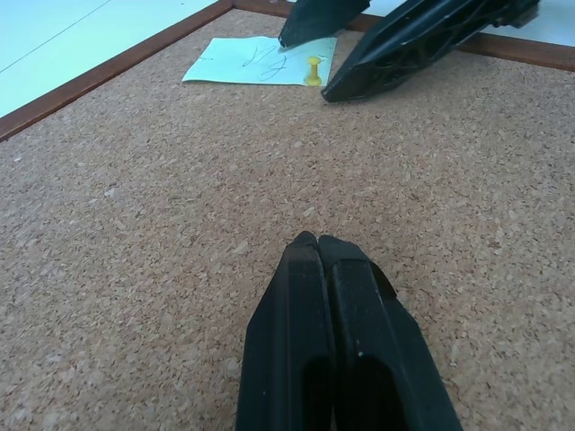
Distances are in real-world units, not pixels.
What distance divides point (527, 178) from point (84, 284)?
14.6 centimetres

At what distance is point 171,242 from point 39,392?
51 mm

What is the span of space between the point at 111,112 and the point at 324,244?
0.135 metres

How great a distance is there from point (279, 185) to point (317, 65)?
0.076 metres

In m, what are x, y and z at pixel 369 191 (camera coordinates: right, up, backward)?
(0.028, 0.009, -0.120)

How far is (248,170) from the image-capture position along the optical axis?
0.133 m

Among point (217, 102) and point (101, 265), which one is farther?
point (217, 102)

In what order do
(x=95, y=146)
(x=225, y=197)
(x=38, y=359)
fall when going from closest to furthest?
1. (x=38, y=359)
2. (x=225, y=197)
3. (x=95, y=146)

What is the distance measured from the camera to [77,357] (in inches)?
3.65

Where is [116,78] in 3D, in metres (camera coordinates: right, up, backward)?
(-0.094, 0.077, -0.193)

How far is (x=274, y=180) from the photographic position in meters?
0.128

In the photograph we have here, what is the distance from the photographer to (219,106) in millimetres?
163

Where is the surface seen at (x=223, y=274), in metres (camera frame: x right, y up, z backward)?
(-0.019, -0.017, -0.105)

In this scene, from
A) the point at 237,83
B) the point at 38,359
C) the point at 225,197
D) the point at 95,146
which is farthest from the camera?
the point at 237,83

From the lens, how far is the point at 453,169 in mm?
122

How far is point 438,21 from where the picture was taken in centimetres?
12.9

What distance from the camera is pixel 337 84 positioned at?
145mm

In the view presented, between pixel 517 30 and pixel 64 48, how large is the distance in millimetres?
299

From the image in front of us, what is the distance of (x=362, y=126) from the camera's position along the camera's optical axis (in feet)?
0.469

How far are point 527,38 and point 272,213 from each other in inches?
6.47

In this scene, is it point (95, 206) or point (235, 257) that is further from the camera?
point (95, 206)

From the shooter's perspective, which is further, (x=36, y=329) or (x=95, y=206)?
(x=95, y=206)

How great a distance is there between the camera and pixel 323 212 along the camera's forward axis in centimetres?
11.6
